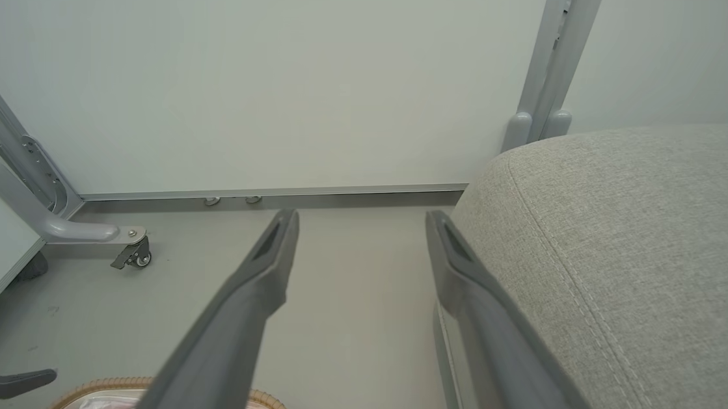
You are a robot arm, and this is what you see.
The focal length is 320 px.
pixel (114, 408) distance from lens: 13.1 inches.
more distant of pixel (296, 284) / the seat at (637, 231): Pixel (296, 284).
far object pixel (92, 360) vs pixel (73, 182): Pixel (73, 182).
pixel (699, 217) range from camera: 8.1 inches.
the seat at (637, 231) → pixel (73, 182) length: 36.7 inches.
depth reading for pixel (352, 131): 22.7 inches.
sensor-to-pixel (468, 123) distance: 22.3 inches.
